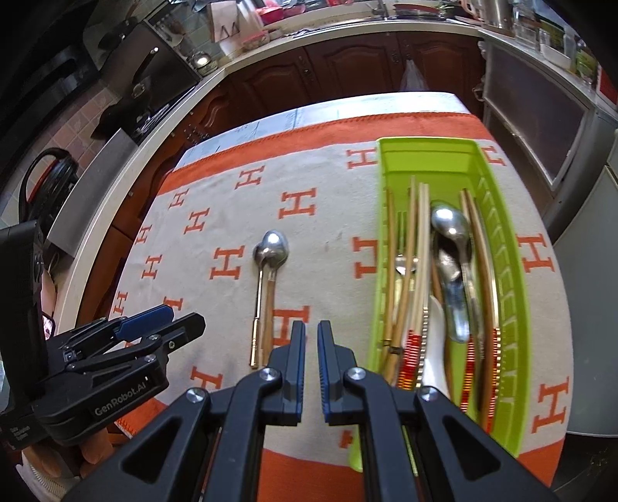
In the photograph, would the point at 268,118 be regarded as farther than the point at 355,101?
Yes

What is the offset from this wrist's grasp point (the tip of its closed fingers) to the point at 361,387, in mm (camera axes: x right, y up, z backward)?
(17, -5, 57)

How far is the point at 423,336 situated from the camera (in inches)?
6.04

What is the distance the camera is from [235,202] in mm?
321

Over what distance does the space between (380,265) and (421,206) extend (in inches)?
3.56

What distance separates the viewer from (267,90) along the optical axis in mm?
810

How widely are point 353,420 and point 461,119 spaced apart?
41.3cm

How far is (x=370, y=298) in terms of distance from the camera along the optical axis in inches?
7.85

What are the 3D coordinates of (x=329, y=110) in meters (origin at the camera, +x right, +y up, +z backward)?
(0.037, 0.297, -0.379)

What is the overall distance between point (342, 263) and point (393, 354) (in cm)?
10.1

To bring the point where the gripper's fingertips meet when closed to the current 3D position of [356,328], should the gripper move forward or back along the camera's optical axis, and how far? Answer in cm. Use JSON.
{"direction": "forward", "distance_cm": 6.3}

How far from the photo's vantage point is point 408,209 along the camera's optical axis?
22.1 cm

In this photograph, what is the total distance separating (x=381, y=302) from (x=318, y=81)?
39.09 inches

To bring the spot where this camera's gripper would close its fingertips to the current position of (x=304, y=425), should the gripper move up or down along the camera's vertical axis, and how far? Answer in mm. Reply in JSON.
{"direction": "down", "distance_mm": 97}

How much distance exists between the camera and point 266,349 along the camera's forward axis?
0.678 ft

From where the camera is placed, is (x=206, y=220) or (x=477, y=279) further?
(x=206, y=220)

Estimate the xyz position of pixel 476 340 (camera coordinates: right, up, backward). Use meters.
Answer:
(0.130, -0.058, -0.144)

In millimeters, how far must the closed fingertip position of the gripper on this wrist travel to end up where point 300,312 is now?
87

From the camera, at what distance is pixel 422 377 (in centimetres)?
14.2

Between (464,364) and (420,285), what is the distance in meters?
0.075

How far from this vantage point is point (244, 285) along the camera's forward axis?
0.249 meters

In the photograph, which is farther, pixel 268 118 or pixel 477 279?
pixel 268 118

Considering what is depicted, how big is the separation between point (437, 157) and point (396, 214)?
9.0 centimetres

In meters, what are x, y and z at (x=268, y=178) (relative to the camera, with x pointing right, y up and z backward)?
(-0.060, 0.127, -0.322)

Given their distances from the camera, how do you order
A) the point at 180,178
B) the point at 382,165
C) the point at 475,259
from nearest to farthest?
the point at 475,259 → the point at 382,165 → the point at 180,178

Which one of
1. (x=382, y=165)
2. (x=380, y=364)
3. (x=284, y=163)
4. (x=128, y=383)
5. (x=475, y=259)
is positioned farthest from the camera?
(x=284, y=163)

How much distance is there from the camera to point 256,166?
13.67 inches
